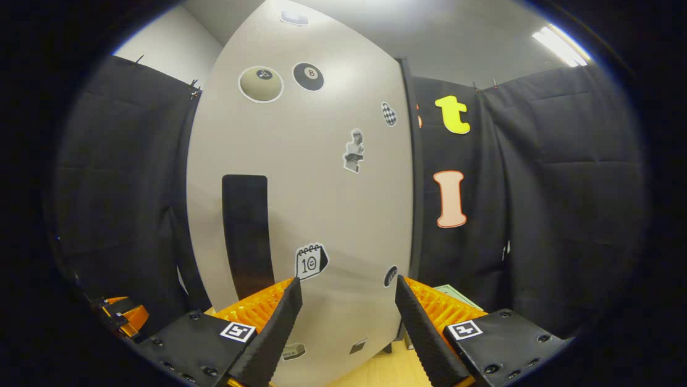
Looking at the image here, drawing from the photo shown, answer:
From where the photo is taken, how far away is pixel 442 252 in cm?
75.5

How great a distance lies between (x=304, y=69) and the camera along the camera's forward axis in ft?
0.612

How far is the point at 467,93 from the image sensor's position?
2.636 feet

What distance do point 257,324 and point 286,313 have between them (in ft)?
0.096

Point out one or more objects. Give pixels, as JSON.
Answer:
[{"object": "cabinet door", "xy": [321, 219]}]

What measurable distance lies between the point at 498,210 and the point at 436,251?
0.376m

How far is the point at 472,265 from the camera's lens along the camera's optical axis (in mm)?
730

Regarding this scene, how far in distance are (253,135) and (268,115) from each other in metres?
0.027

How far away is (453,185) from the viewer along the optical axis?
30.18 inches

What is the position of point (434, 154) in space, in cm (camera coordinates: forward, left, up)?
(77.6, -39.3, 19.5)

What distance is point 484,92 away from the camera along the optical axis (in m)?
0.762

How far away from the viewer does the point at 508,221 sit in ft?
2.166

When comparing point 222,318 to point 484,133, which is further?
point 484,133

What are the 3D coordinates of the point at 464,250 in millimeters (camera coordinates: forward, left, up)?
(748, -552, -294)

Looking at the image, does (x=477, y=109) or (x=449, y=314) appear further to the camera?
(x=477, y=109)

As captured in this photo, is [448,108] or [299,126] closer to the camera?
[299,126]

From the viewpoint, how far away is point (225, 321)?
0.212 ft

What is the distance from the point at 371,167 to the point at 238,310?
240 millimetres
